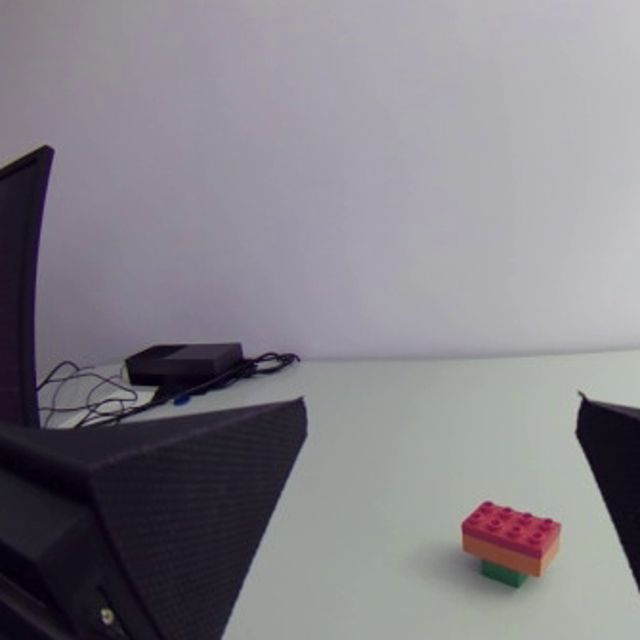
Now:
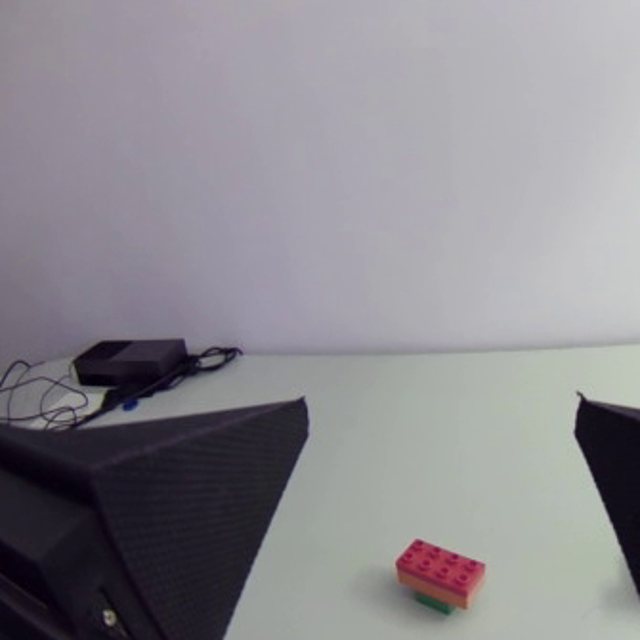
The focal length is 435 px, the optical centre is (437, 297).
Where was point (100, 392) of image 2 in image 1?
[150, 390]
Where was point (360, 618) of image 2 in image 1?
[417, 592]
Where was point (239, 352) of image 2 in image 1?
[296, 357]
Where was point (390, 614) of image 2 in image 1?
[450, 588]
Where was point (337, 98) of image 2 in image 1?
[395, 107]
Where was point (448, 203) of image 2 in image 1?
[505, 206]
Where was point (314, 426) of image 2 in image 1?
[372, 418]
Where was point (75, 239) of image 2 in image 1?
[131, 246]
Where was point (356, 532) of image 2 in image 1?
[415, 509]
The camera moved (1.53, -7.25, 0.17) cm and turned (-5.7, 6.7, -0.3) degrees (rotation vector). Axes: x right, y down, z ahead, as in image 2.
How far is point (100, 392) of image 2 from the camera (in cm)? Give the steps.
Same point in image 1: (150, 390)
Lens distortion: too large to triangulate
Depth by eye ≈ 62.5 cm
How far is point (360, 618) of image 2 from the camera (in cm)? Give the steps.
Same point in image 1: (417, 592)
Lens distortion: too large to triangulate
Depth by eye ≈ 27.7 cm
